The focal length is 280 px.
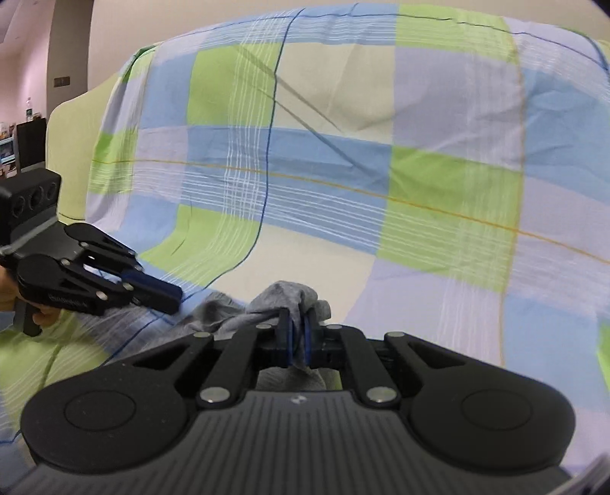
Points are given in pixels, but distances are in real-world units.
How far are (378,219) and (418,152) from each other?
10.1cm

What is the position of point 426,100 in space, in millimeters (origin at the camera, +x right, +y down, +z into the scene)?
(164, -185, 295)

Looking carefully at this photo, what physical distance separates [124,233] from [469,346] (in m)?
0.602

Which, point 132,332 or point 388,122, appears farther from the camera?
point 388,122

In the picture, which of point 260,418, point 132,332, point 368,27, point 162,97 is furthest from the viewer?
point 162,97

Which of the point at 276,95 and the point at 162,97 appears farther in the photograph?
the point at 162,97

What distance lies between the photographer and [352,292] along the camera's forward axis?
1.076 ft

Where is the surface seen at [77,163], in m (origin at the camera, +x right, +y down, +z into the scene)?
(-0.679, -0.267, 0.677)

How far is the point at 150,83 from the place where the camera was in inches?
18.49

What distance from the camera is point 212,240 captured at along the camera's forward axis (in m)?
0.442

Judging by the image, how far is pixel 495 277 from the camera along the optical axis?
0.955 feet

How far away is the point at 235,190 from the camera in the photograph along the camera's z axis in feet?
1.443

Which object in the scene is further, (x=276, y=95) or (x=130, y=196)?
(x=130, y=196)

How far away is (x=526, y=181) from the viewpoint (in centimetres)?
25.9

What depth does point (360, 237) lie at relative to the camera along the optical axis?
1.223 ft

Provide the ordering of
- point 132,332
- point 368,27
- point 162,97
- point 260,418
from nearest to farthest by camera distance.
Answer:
point 260,418, point 132,332, point 368,27, point 162,97

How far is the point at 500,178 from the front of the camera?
0.908ft

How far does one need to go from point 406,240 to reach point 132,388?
13.63 inches

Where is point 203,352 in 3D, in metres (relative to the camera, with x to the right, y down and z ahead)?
(-0.027, 0.030, 0.077)

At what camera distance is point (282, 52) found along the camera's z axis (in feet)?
1.156

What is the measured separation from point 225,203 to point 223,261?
10.4 centimetres

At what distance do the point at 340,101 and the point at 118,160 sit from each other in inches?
19.43

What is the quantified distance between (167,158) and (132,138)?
0.133 m
